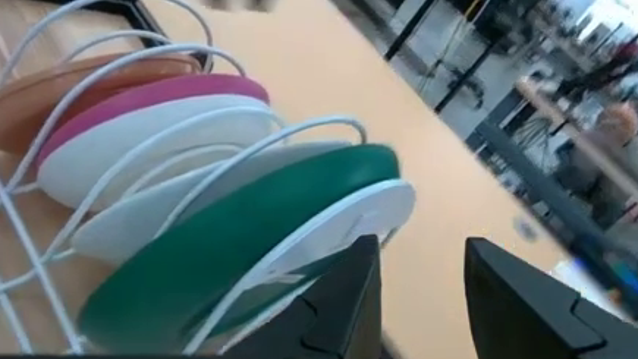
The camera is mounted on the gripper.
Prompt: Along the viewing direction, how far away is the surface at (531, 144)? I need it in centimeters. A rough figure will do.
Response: 264

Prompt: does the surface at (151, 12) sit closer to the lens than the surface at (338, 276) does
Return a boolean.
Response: false

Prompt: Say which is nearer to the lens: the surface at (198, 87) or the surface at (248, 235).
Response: surface at (248, 235)

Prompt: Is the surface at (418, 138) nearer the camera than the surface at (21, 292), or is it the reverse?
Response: surface at (21, 292)

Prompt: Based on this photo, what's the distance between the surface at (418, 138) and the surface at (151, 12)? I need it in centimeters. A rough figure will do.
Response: 61

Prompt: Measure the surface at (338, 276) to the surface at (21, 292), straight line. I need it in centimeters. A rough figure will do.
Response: 39

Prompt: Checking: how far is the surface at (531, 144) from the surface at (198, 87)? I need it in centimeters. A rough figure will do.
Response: 264

